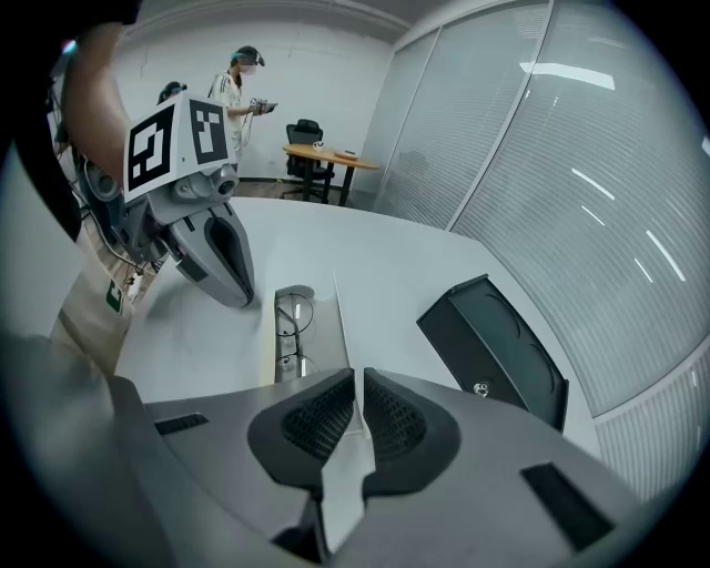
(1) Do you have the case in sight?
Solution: Yes
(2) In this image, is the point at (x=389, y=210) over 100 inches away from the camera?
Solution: No
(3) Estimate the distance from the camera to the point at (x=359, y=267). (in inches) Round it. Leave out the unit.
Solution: 12
